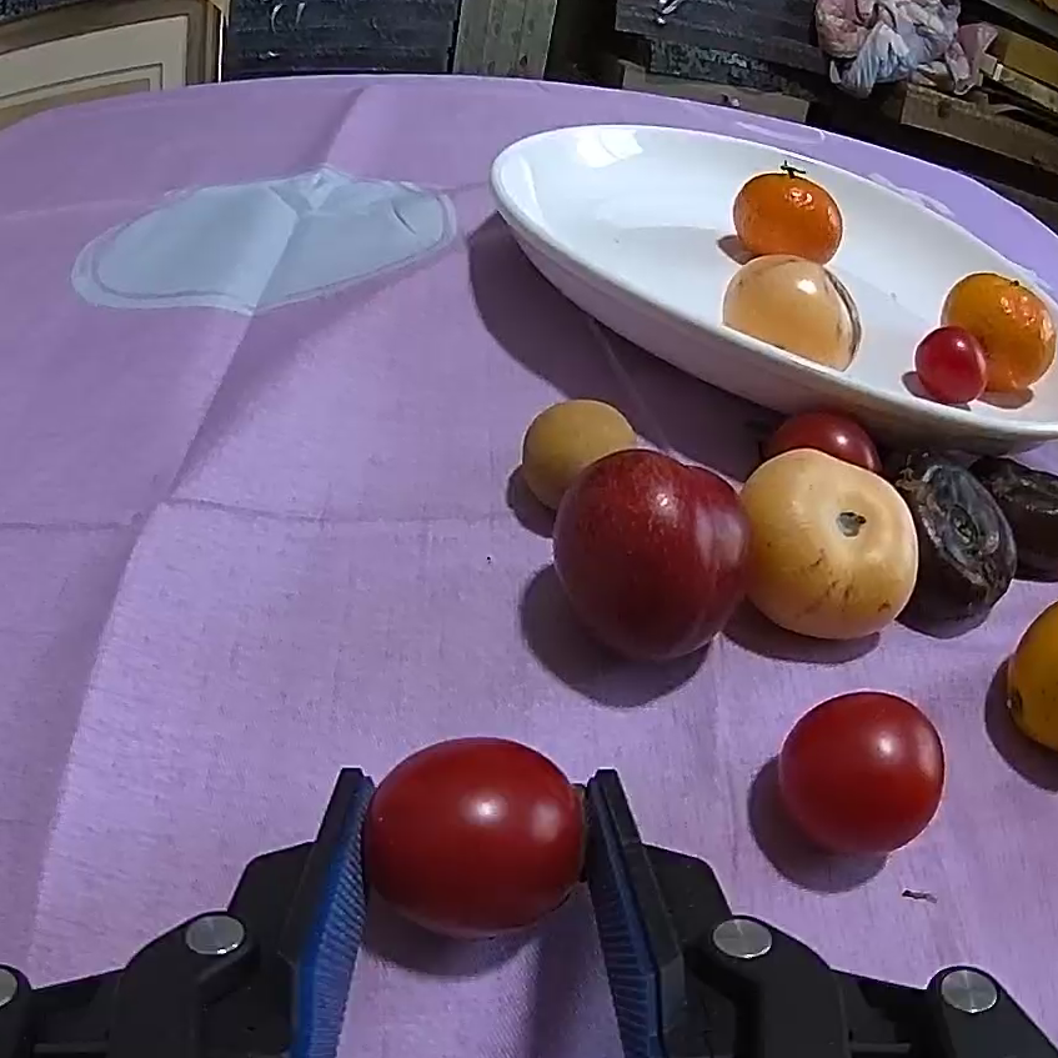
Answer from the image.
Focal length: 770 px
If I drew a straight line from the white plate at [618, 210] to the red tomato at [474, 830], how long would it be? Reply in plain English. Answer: 29.6 centimeters
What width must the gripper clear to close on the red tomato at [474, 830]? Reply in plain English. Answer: Something like 3.2 centimeters.
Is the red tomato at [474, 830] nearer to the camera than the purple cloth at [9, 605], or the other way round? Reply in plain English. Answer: The red tomato, I think.
